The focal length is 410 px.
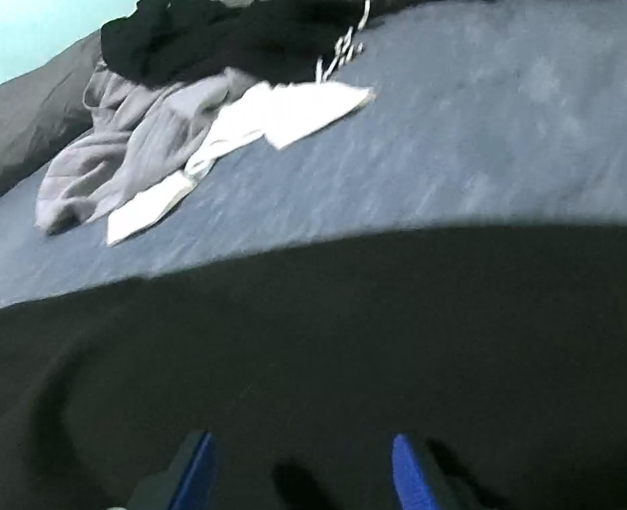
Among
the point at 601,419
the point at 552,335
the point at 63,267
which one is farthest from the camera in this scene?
the point at 63,267

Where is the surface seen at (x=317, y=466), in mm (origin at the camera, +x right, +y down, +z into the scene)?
(2, 81, 146)

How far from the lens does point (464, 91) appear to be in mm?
354

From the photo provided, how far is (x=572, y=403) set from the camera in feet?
0.418

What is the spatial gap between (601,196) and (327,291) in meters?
0.186

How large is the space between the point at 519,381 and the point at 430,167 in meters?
0.187

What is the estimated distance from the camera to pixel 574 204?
0.220m

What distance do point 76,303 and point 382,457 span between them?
0.830 feet

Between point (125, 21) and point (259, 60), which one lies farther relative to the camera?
point (125, 21)

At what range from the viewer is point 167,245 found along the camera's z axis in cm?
34.4

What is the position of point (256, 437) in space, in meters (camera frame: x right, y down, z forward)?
(-0.024, 0.075, 0.159)

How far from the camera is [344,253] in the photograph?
21.9 centimetres

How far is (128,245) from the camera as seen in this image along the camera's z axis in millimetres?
374

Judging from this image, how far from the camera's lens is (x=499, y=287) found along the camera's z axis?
0.563 feet

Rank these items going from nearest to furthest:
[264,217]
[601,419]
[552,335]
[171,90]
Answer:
[601,419] → [552,335] → [264,217] → [171,90]

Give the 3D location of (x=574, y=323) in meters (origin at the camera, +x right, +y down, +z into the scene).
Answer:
(0.108, 0.023, 0.146)

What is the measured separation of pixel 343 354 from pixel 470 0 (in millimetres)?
657

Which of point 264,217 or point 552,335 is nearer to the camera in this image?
point 552,335

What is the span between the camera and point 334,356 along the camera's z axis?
0.176 metres

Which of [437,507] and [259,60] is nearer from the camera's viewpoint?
[437,507]

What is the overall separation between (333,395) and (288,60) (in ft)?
1.517

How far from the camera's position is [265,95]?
0.470 m
